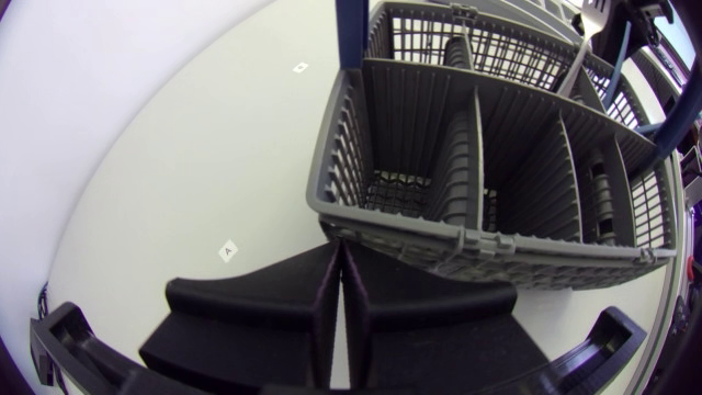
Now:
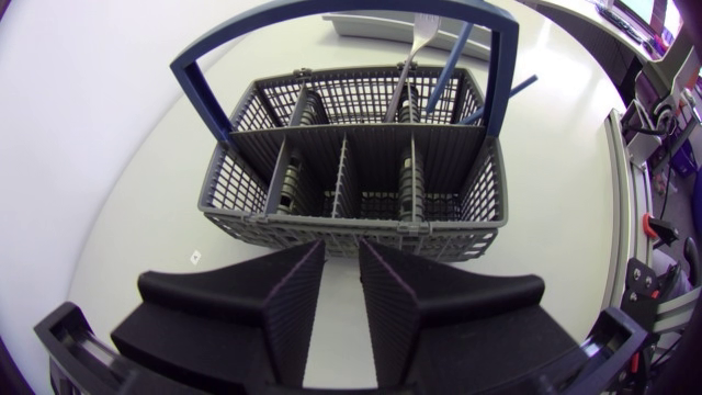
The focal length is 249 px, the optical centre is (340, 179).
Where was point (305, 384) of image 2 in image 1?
out of view
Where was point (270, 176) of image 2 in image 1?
[398, 146]
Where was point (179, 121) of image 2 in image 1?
[215, 62]
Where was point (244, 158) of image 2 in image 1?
[370, 108]
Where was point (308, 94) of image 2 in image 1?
[465, 43]
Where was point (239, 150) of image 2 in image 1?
[369, 92]
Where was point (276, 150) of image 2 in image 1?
[443, 106]
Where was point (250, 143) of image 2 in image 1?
[397, 84]
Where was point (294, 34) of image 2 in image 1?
out of view
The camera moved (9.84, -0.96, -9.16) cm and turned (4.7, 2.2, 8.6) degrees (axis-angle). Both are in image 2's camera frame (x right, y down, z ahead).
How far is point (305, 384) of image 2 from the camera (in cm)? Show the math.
Match in image 1: out of view, so can't triangulate
Depth by eye: about 18.6 cm
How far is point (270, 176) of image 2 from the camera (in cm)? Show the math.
Match in image 1: (398, 146)
Lens distortion: small
With the camera's turn undone = (398, 146) rotated by (-4.7, -2.2, -8.6) degrees = (384, 159)
Disparity in x = 384 - 270 = 114 px
Pixels from centre = 384 - 340 = 44 px
Depth = (focal length * move right - pixels from centre * move ahead) / disparity = (249 * 9.84 - 44 * (-9.16)) / 114 = (2450.16 - (-403.04)) / 114 = 2853.2 / 114 = 25.0 cm
